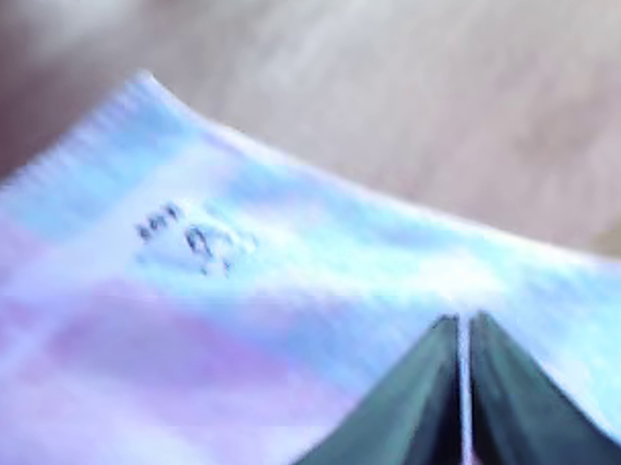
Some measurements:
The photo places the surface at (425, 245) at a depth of 12.9 inches.
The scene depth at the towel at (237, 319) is 12.1 inches.
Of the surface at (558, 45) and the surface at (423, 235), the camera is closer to the surface at (423, 235).
